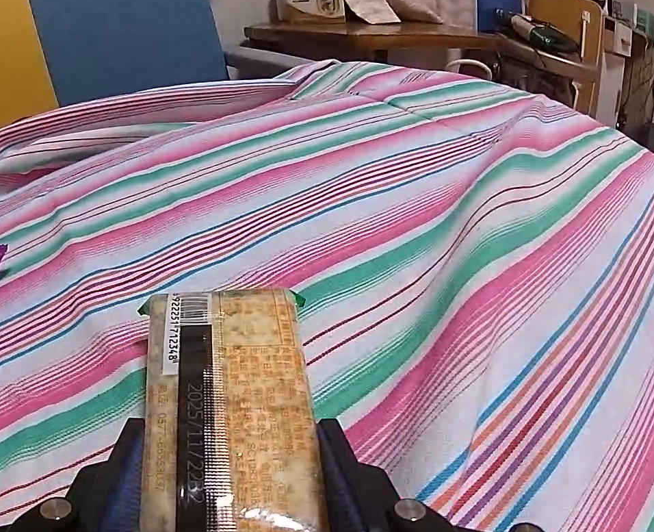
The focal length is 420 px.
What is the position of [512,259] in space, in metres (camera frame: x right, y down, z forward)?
(0.091, -0.005, 0.192)

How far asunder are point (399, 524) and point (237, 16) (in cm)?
133.2

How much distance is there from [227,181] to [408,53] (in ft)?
2.934

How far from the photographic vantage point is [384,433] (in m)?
0.120

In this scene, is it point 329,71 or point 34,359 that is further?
point 329,71

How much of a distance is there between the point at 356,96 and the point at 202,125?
0.168 m

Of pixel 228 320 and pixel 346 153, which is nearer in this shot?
pixel 228 320

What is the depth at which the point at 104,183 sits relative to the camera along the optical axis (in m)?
0.281

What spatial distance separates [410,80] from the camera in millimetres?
509

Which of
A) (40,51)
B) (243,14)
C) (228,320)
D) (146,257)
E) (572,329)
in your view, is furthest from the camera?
(243,14)

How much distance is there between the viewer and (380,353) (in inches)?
6.08

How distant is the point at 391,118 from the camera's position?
378 millimetres

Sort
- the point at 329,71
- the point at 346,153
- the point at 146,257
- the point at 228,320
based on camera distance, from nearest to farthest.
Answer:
1. the point at 228,320
2. the point at 146,257
3. the point at 346,153
4. the point at 329,71

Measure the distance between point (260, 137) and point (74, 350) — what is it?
24.2 centimetres

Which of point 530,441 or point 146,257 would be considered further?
point 146,257

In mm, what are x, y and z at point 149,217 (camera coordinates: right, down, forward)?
(-108, -32, 242)

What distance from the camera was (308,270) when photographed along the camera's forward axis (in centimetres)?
19.5

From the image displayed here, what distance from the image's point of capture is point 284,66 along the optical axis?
2.171 feet

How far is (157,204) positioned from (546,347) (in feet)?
0.767

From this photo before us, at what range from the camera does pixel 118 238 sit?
22.3cm

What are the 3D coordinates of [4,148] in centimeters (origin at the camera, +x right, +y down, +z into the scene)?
(-28.6, -12.1, 29.2)

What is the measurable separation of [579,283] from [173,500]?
0.205 meters

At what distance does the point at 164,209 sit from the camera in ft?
0.813
